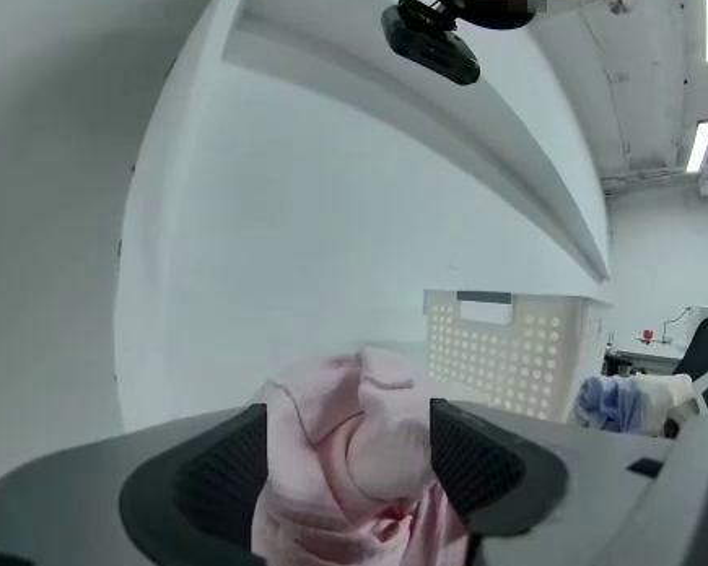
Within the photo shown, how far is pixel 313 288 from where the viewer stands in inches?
15.22

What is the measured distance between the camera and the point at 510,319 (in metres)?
0.26

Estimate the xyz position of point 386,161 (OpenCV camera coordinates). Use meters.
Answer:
(0.067, -0.247, 0.470)

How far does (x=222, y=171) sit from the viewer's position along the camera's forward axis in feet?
1.01

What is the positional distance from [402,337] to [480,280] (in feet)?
1.13

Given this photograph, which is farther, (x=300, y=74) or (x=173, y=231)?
(x=300, y=74)

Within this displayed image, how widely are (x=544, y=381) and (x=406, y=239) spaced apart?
0.35 meters

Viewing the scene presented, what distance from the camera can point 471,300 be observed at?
1.021 feet

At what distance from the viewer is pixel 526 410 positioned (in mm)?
239

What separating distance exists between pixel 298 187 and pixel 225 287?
190 mm

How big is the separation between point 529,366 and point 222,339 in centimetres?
39.4

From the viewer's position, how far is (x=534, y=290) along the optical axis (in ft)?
3.10

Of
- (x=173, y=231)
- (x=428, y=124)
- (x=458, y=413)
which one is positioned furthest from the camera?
(x=428, y=124)

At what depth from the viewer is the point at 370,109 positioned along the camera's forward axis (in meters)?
0.45

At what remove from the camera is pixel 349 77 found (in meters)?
0.42

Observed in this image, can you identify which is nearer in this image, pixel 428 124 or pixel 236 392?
pixel 236 392

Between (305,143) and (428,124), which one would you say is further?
(428,124)

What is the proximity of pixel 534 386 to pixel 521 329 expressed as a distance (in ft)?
0.23

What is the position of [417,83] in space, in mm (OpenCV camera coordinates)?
(153, -477, 487)

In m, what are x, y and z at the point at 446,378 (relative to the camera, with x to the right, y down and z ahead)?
(0.143, 0.146, 0.349)

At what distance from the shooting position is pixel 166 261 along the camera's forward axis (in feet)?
0.87

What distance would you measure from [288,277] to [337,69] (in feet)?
1.41

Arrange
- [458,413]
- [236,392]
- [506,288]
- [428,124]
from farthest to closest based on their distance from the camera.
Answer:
[506,288] > [428,124] > [236,392] > [458,413]
